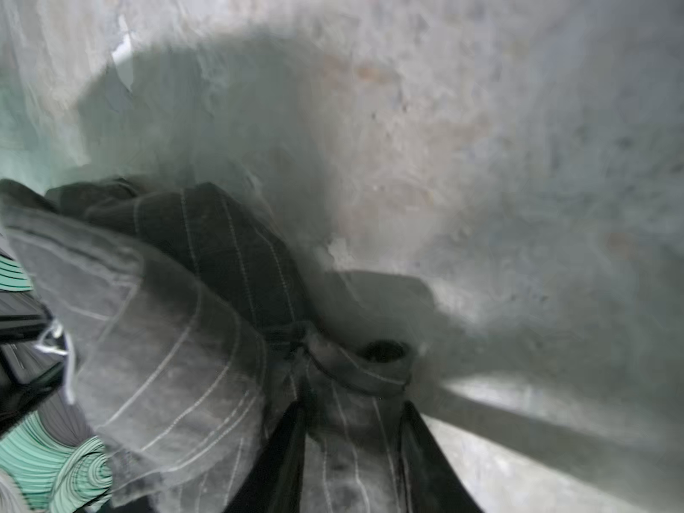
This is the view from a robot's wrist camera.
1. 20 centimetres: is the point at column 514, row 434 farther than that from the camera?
No.
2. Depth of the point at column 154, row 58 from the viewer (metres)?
Around 0.110 metres.
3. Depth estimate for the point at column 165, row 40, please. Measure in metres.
Around 0.103 metres.
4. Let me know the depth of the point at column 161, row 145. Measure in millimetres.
Around 128 millimetres.
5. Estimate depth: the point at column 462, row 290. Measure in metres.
Around 0.076 metres.
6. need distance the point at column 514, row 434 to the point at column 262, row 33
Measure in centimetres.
Around 12.9 centimetres.
